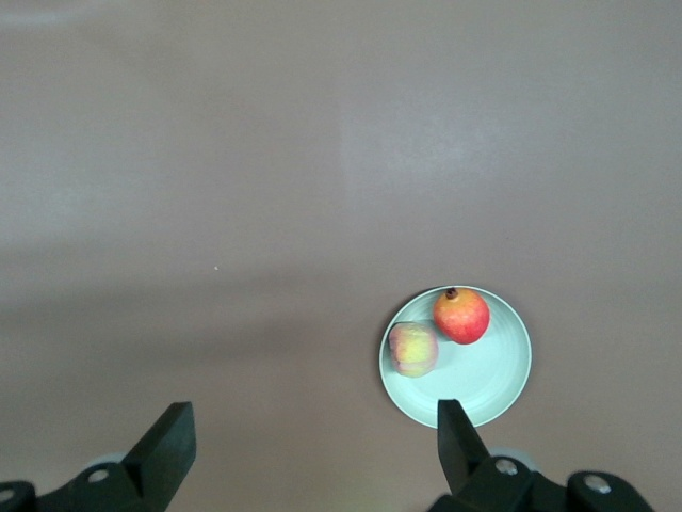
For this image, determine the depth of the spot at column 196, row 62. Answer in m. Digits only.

0.585

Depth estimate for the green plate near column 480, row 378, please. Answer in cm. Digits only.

62.5

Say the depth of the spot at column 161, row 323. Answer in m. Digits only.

0.640

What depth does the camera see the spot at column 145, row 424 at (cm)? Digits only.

66.4

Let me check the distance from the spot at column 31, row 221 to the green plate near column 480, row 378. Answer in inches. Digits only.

28.5

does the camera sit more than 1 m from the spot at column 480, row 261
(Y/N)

N

